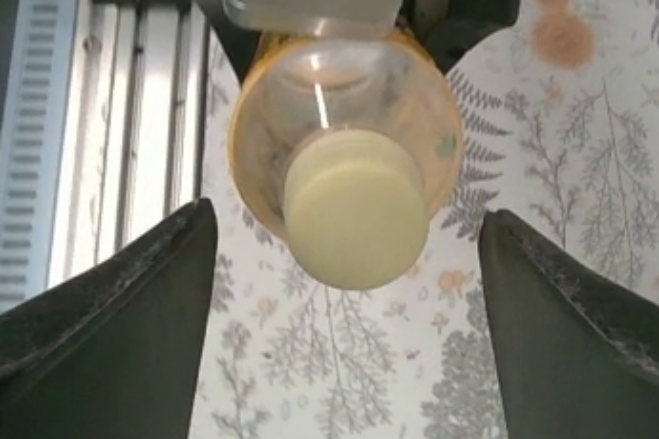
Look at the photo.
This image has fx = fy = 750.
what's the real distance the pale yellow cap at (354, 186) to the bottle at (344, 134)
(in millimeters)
12 mm
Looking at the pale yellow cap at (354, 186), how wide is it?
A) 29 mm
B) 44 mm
A) 29 mm
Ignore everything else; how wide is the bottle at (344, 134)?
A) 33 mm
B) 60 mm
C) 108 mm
B) 60 mm
